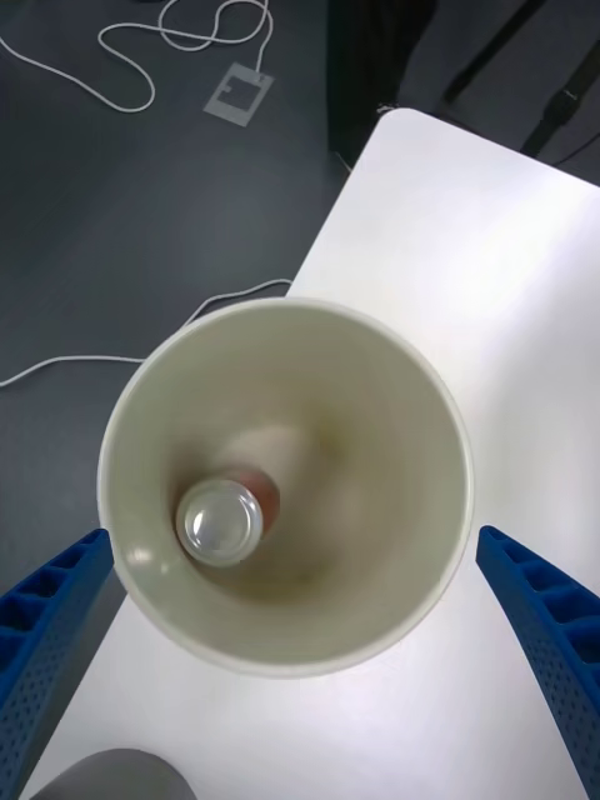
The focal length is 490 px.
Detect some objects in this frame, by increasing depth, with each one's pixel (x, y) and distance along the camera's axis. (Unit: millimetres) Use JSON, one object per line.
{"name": "gray round object", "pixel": [219, 523], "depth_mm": 318}
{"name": "beige cup", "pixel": [365, 448], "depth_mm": 420}
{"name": "black tripod", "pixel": [559, 110], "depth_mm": 940}

